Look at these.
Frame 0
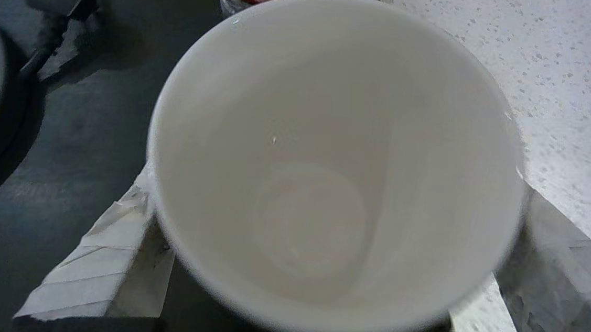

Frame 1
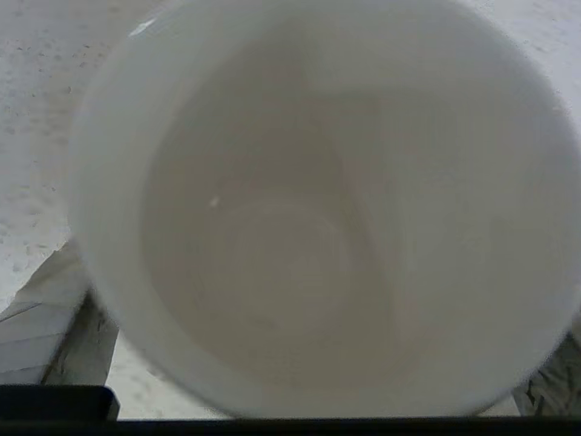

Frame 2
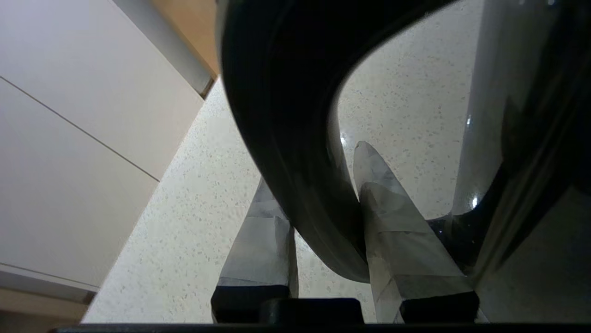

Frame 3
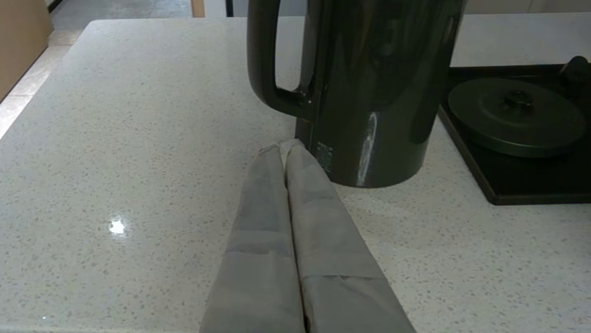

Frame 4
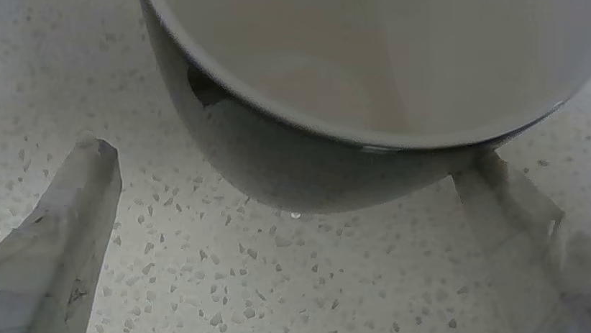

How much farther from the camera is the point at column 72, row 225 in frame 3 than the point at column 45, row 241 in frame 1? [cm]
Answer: 27.3 cm.
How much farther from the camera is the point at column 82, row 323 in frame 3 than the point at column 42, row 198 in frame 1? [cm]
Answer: 18.7 cm.
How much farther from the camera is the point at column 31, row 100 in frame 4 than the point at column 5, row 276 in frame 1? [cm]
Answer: 2.4 cm.
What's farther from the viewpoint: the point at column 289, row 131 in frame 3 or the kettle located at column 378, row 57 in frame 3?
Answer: The point at column 289, row 131 in frame 3.
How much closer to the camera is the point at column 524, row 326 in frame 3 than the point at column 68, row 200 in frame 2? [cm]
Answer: 89.4 cm.
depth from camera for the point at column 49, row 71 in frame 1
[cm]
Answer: Around 15.6 cm.
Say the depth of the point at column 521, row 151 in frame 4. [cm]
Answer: Around 18.4 cm.
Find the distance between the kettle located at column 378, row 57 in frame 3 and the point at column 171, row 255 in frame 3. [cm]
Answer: Around 24.7 cm.
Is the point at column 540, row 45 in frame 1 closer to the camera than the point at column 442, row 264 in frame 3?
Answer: Yes.
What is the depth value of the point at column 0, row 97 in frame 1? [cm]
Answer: Around 14.9 cm.
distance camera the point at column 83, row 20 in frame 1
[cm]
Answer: Around 16.7 cm.
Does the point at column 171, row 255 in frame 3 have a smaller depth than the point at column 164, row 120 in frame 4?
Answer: No.
